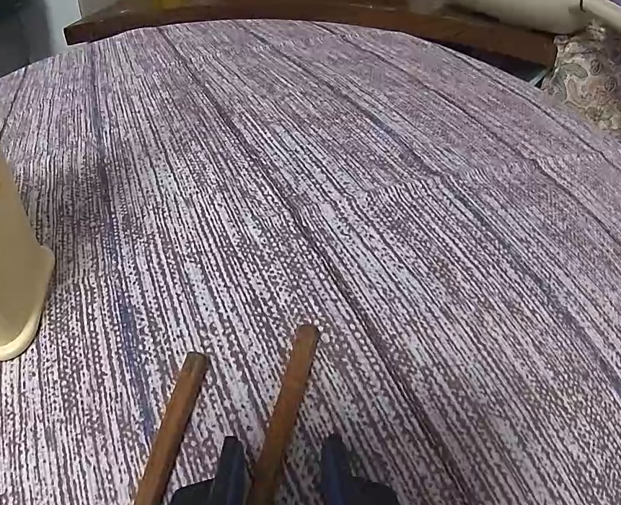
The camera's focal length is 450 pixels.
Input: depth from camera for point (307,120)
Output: 27.0 cm
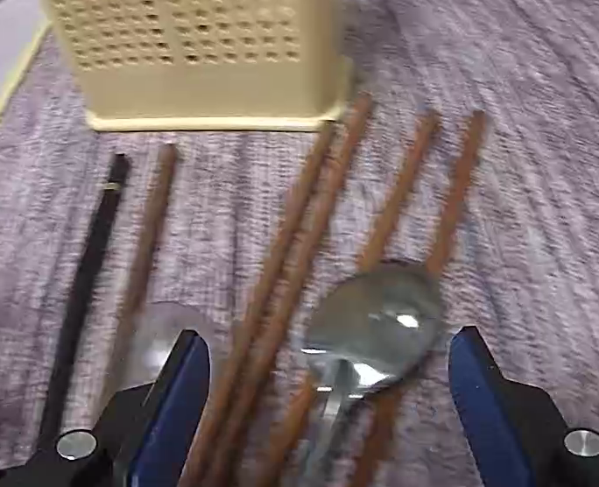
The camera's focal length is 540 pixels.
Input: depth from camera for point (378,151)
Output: 21.7 cm
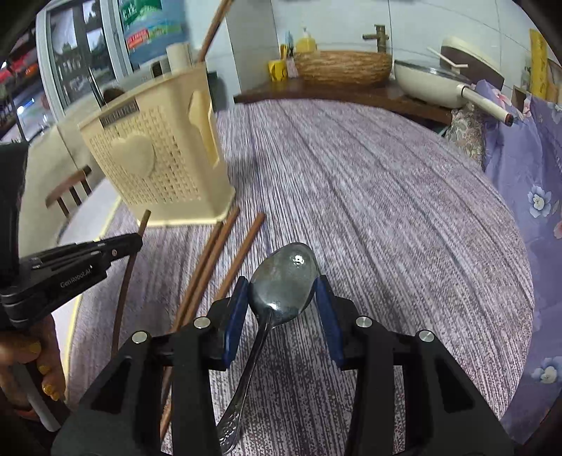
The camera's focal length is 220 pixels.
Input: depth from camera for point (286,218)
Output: 21.0 cm
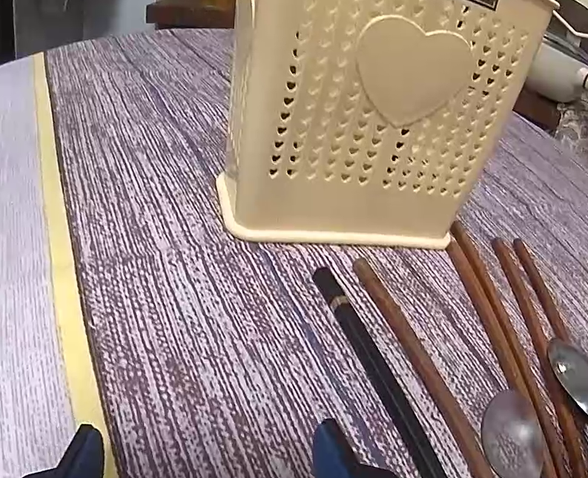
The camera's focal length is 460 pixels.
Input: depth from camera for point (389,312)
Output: 19.8 cm
